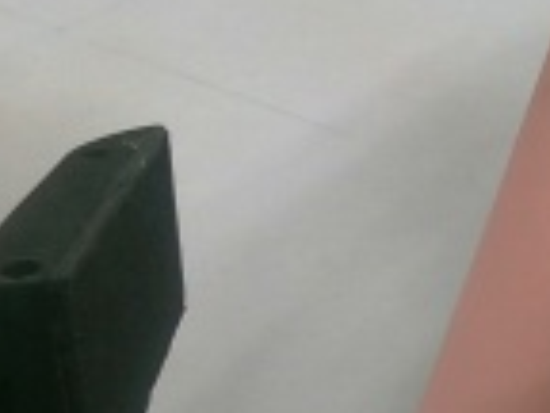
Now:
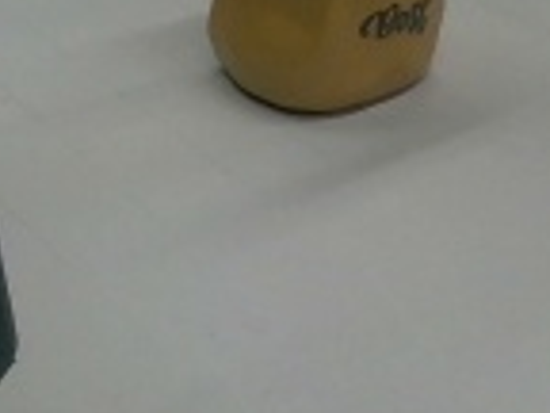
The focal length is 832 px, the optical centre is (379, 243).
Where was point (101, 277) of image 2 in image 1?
out of view
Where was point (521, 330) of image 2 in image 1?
out of view
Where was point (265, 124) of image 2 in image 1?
out of view
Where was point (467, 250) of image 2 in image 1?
out of view
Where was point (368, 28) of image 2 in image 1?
out of view
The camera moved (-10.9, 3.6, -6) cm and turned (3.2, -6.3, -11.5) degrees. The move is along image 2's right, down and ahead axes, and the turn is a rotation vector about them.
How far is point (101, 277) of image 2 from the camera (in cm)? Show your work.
Match in image 1: out of view, so can't triangulate
Estimated depth ≈ 21.0 cm
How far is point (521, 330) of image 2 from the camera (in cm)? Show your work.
Match in image 1: out of view, so can't triangulate
Estimated depth ≈ 21.0 cm
